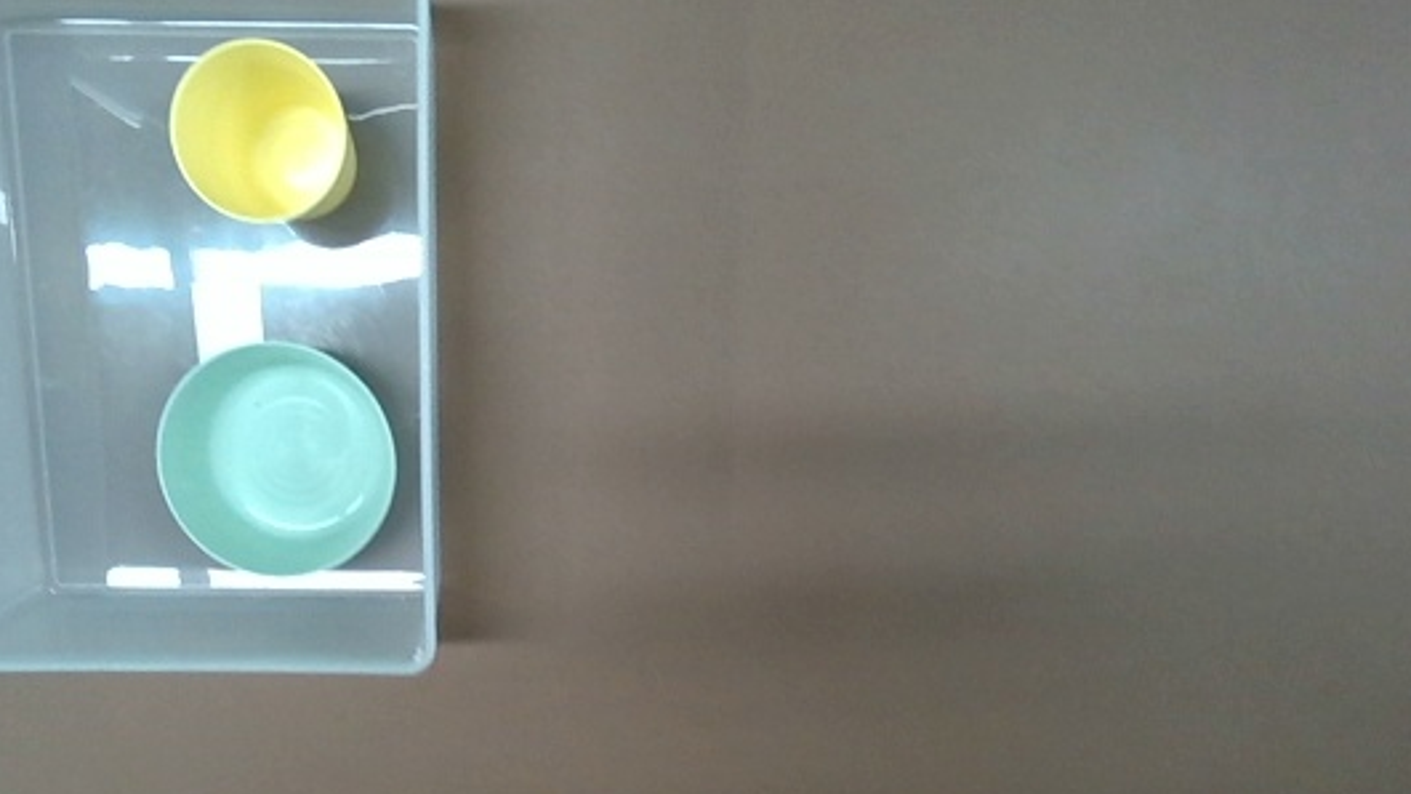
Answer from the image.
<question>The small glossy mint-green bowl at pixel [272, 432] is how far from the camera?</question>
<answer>561 mm</answer>
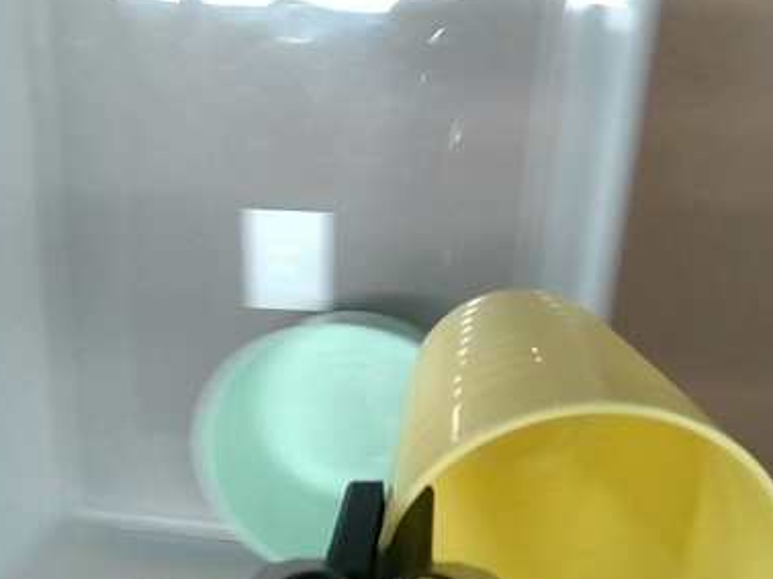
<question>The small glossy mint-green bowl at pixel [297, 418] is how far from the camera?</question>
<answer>372 mm</answer>
